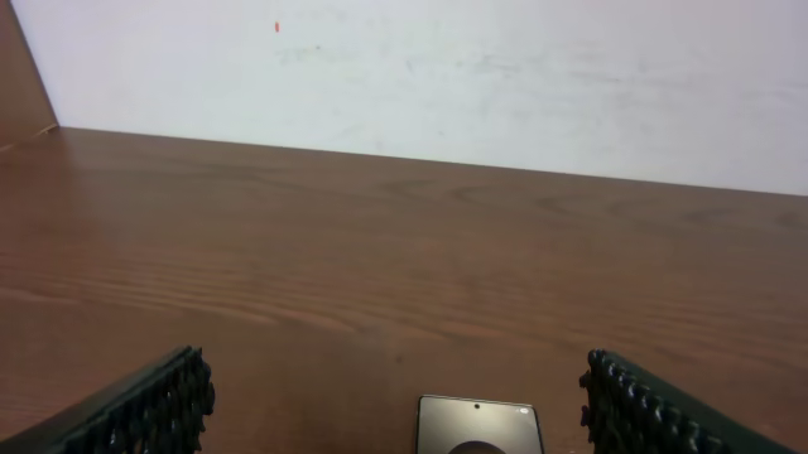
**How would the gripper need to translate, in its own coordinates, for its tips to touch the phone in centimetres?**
right: 3.6 centimetres, down: 14.9 centimetres, forward: 10.1 centimetres

